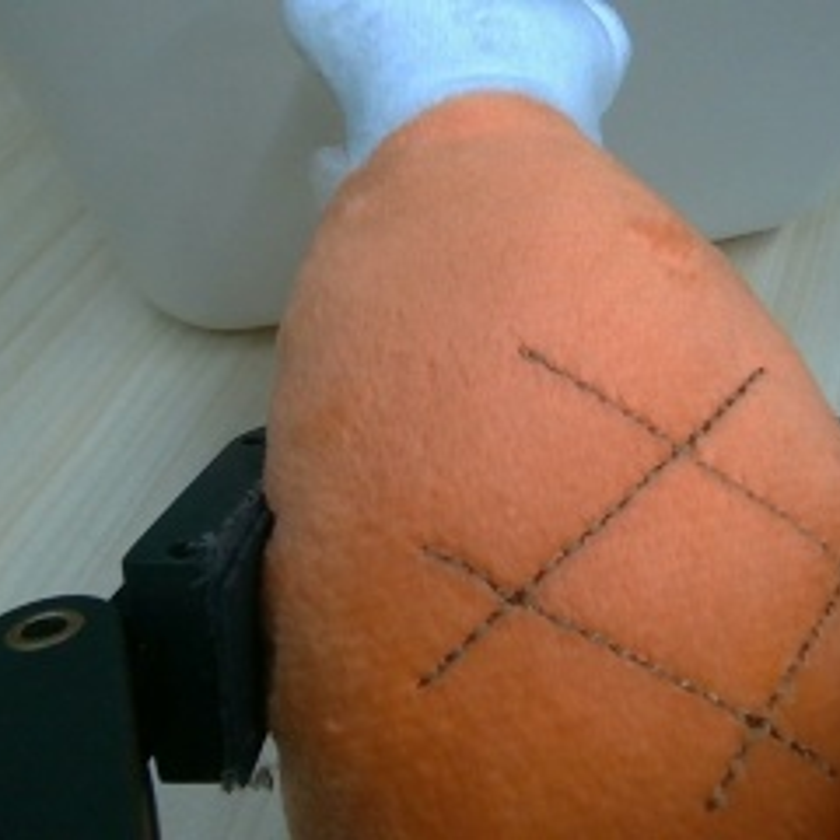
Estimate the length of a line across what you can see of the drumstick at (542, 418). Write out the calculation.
Real size ≈ 5.9 cm
Opposite edges: (271, 418), (834, 418)
Apparent size = 834 - 271 = 563 px
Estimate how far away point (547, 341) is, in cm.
7.0
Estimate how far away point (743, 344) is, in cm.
7.6
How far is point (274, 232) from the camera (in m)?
0.202
